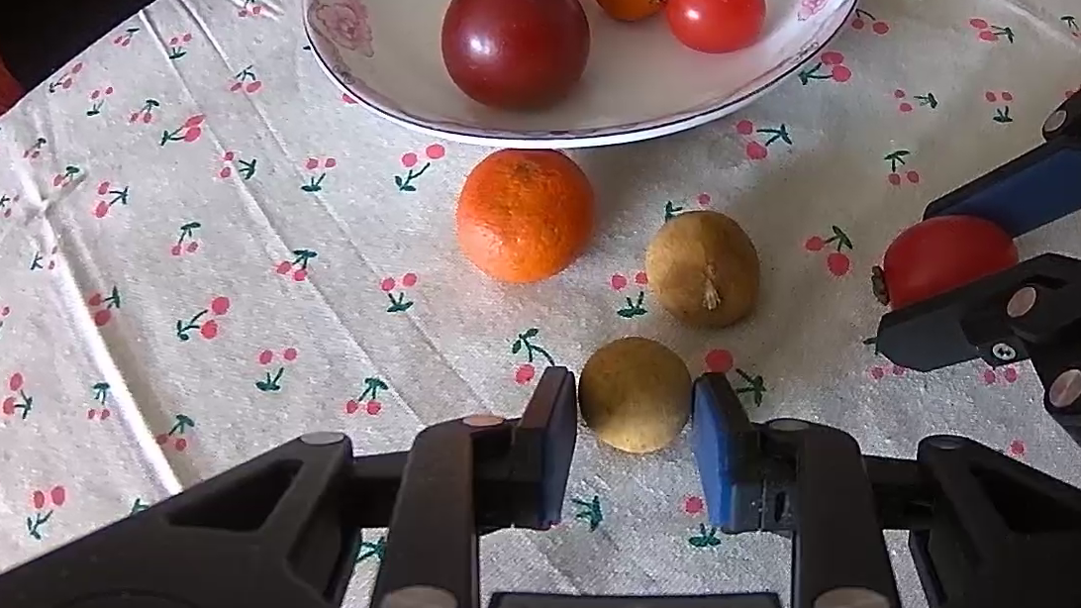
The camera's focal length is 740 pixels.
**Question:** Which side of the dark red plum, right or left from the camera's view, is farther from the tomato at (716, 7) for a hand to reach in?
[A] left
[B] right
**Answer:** [A]

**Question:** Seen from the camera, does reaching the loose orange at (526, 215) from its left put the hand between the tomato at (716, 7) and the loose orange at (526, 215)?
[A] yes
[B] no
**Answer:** [B]

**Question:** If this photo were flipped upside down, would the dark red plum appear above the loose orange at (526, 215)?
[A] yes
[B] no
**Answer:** [B]

